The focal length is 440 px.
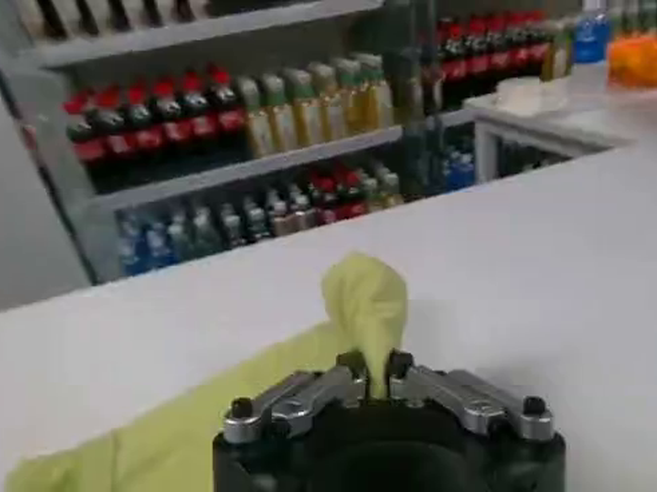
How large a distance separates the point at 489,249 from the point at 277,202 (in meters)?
0.920

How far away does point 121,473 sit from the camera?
0.289m

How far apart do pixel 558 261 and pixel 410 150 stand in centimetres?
93.0

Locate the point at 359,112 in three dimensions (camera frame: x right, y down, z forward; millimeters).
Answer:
(90, -382, 1266)

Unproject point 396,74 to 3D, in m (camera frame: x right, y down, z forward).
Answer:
(0.192, -0.480, 1.226)

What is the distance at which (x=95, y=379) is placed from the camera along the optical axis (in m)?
0.380

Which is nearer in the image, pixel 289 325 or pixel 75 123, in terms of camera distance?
pixel 289 325

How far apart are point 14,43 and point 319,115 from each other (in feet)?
2.346

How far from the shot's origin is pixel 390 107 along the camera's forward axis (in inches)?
49.86

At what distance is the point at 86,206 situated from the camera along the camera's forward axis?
112.4cm

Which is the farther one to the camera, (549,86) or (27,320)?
(549,86)

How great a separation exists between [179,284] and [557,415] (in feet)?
1.297

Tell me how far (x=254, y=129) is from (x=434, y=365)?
99.5 cm

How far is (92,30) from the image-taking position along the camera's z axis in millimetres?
1059

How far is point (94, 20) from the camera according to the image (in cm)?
103.7

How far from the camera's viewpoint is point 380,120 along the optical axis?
1.275m

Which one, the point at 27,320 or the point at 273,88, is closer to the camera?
the point at 27,320

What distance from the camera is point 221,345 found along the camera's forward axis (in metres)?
0.390

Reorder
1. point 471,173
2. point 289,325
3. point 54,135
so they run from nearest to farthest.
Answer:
point 289,325 < point 54,135 < point 471,173

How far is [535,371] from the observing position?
29.9 cm

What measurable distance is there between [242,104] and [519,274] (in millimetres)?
963

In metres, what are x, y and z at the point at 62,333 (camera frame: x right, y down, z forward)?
(-0.270, 0.089, 0.455)

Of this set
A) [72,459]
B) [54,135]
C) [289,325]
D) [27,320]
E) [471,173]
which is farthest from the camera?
[471,173]
